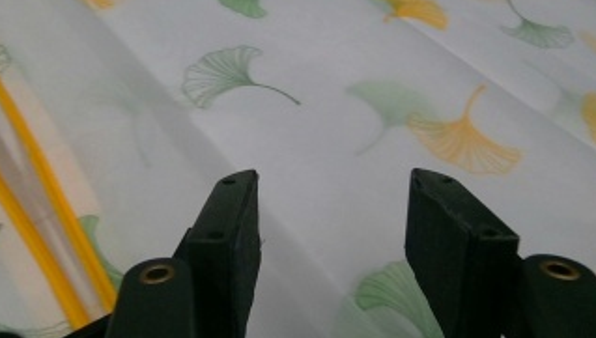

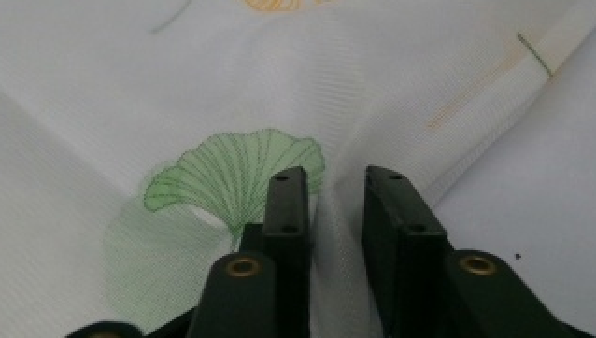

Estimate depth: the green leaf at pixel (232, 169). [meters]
Estimated at 0.109 meters.

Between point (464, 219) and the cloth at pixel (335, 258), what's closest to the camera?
That's the cloth at pixel (335, 258).

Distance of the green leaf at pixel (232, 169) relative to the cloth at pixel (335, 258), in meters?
approx 0.037 meters

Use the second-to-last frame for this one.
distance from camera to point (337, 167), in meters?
I'd estimate 0.192 meters.

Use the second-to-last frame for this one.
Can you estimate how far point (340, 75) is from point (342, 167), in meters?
~0.064 meters

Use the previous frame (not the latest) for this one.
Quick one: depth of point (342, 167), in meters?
Estimated at 0.193 meters.

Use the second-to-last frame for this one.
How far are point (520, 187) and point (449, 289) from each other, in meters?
Somewhere around 0.141 meters.

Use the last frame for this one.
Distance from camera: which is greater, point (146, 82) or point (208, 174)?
Point (146, 82) lies farther out.

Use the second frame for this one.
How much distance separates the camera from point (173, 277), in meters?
About 0.096 meters.

